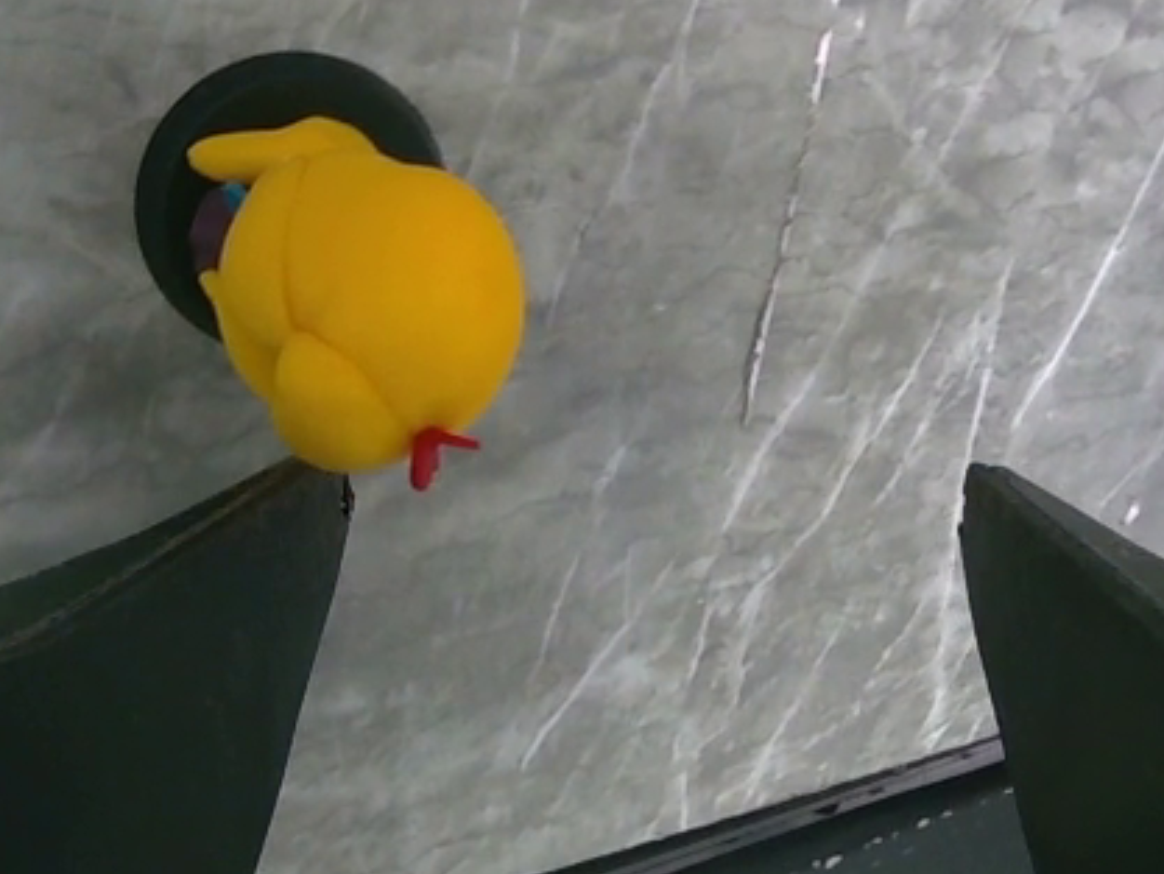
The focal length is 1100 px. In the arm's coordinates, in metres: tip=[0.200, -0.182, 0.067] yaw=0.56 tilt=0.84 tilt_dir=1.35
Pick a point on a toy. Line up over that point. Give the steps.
Toy: pixel (311, 233)
Going straight down, the gripper lands at: (460, 369)
Gap right in the image ~ -0.040 m
Gap up in the image ~ 0.038 m
Image right, in the arm's axes = (cos(yaw), sin(yaw)) = (cos(0.56), sin(0.56)) = (0.847, 0.531)
Image up, in the arm's axes = (-sin(yaw), cos(yaw)) = (-0.531, 0.847)
Move = gap right * image right + gap up * image up = -0.040 * (0.847, 0.531) + 0.038 * (-0.531, 0.847) = (-0.054, 0.011) m
New position = tip + move = (0.200, -0.182) + (-0.054, 0.011) = (0.146, -0.171) m
Distance to move = sqrt((-0.054)**2 + 0.011**2) = 0.055 m
Lined up already (within 0.02 m)? 0.055 >= 0.02, so no
